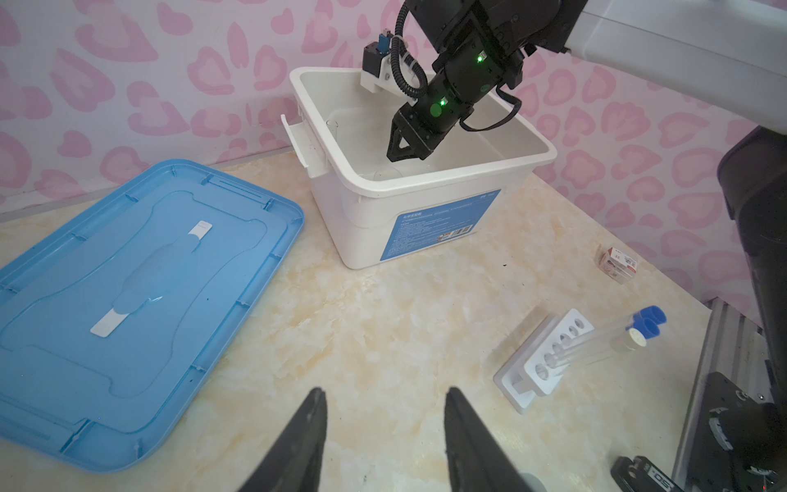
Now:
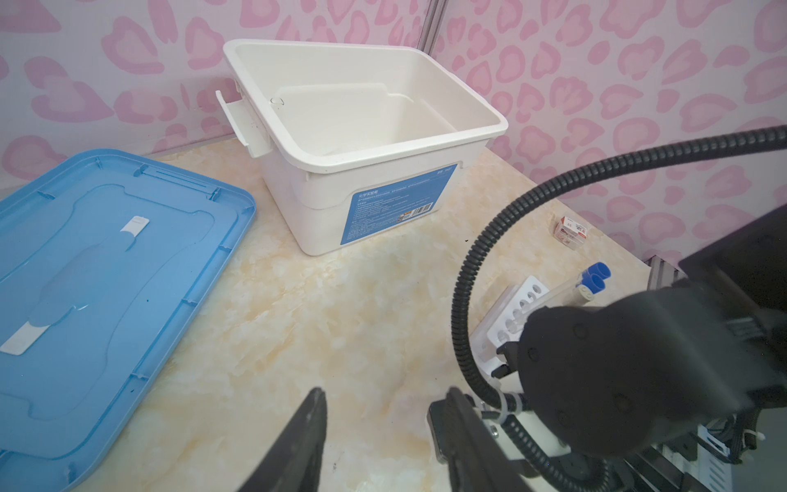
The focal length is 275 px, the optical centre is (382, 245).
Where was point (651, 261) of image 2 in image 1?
[711, 303]
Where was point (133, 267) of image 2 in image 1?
[197, 268]
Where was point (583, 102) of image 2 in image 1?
[639, 129]
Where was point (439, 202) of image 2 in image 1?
[478, 224]
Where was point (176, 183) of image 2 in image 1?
[236, 193]
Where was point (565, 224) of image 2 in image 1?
[612, 255]
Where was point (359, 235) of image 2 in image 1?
[398, 252]
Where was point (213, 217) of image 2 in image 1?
[266, 226]
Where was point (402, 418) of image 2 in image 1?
[432, 440]
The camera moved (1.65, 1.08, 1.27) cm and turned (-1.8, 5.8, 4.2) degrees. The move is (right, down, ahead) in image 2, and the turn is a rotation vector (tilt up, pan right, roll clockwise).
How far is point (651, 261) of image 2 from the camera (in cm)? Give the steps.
Match in image 1: (711, 303)
Lens distortion: small
Without the rotation = (711, 303) rotated by (1.8, -5.8, -4.2) degrees = (652, 268)
Parallax in y = 268 - 261 = 7 px, too small to triangulate
Estimated depth: about 61.1 cm
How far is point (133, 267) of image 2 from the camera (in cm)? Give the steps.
Match in image 1: (197, 268)
Lens distortion: small
Without the rotation = (197, 268) rotated by (1.8, -5.8, -4.2) degrees = (156, 276)
Parallax in x = 156 - 133 = 23 px
Pixels from centre = 156 - 382 = -226 px
Depth = (focal length * move right - pixels from centre * move ahead) / parallax = (275 * 1.65 - (-226) * 1.27) / 23 = (453.75 - (-287.02)) / 23 = 740.77 / 23 = 32.2 cm
